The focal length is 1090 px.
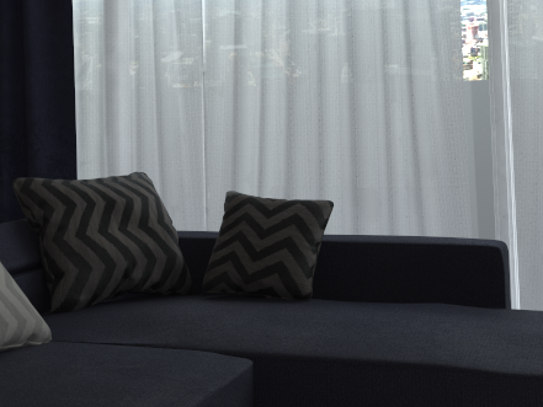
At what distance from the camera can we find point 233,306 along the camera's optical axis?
11.7 ft

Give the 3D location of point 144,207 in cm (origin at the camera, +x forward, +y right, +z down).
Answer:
(392, -45, 1)

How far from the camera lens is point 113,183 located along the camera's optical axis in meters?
3.94

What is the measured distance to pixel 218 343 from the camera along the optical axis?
10.5 ft

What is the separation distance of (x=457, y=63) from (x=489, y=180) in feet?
1.62

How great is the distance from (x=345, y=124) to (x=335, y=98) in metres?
0.12

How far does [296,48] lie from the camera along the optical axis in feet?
14.8

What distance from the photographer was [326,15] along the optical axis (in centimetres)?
450

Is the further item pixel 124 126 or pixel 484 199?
pixel 124 126

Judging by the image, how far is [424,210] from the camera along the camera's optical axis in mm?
4420

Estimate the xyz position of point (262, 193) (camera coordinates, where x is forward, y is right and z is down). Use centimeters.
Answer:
(464, -4, -4)

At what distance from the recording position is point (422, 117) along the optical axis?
14.5ft

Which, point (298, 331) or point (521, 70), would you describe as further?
point (521, 70)

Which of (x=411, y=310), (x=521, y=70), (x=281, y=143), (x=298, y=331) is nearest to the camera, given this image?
(x=298, y=331)

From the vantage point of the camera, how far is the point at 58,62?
4823 mm

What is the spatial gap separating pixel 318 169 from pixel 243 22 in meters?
0.69

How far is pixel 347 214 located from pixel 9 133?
158cm

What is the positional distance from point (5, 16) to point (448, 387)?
283 cm

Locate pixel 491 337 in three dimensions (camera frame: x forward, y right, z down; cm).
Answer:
(325, 63, 37)

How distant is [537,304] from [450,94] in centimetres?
86

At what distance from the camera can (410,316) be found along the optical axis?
346 centimetres

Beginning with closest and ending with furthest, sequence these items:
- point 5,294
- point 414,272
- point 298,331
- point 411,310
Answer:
point 5,294, point 298,331, point 411,310, point 414,272

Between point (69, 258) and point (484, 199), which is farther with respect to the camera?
point (484, 199)
